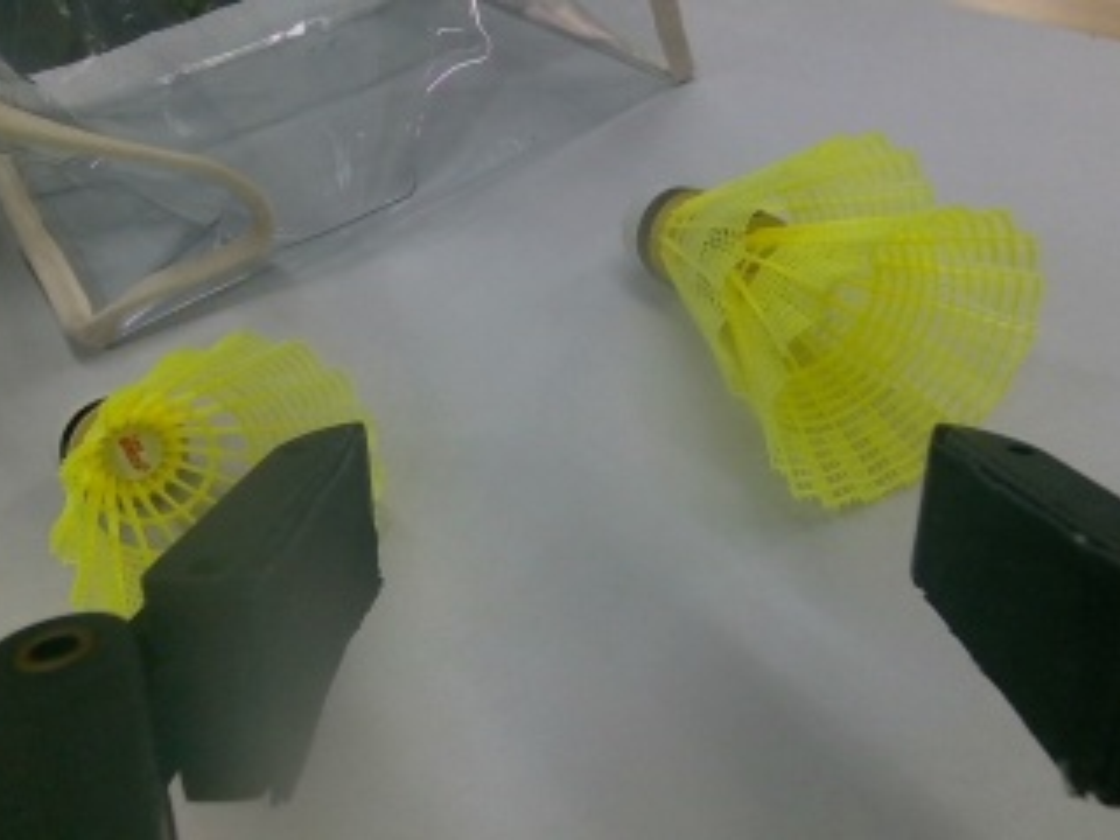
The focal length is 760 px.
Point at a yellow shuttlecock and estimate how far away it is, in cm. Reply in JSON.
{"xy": [173, 439], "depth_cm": 18.5}
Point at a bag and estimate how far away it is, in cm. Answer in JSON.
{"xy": [197, 131], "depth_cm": 33.5}
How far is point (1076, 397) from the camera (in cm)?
17.8
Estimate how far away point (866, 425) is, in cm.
17.4
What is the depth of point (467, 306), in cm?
23.0
